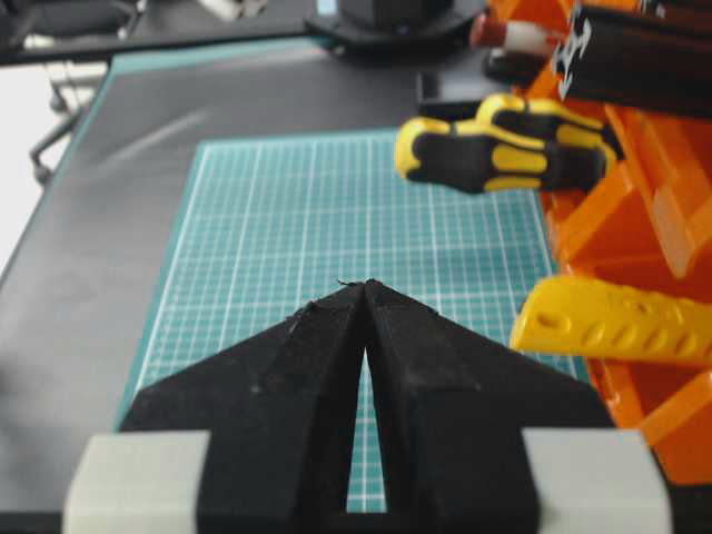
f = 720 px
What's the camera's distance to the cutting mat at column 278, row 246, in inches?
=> Roughly 21.5 in.
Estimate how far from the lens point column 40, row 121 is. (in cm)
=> Depth: 207.4 cm.
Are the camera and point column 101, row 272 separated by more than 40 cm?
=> Yes.
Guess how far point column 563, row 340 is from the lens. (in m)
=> Close to 0.240 m.
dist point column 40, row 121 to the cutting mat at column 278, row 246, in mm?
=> About 1793 mm, straight-line.
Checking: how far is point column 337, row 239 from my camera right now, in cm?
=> 54.5 cm or so.
